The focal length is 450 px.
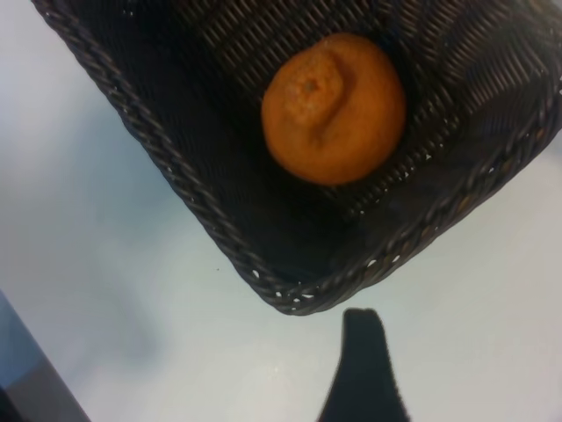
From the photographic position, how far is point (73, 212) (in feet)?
1.227

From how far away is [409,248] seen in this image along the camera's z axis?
210mm

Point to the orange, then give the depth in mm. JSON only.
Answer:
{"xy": [334, 107], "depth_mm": 269}

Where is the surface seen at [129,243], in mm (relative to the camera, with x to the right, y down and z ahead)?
(-123, 34, 362)

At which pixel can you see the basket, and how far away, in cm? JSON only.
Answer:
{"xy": [291, 294], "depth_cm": 22.4}

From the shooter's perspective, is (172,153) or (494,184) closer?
(494,184)

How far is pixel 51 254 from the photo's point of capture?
0.373 m

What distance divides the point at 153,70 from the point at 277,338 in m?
0.208

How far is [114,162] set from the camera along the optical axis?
1.219 feet

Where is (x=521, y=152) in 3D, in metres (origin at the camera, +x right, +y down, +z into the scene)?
(0.104, -0.021, 0.200)

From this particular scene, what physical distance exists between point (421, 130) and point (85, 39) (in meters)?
0.222

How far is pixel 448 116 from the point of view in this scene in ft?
1.005

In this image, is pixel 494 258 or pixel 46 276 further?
pixel 46 276

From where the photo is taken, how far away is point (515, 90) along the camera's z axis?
0.826ft

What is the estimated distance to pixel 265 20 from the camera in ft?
1.115

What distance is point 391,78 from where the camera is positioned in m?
0.287

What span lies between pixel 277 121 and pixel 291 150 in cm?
2.1

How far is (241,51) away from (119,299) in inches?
8.44

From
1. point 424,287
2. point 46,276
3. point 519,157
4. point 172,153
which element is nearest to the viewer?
point 519,157
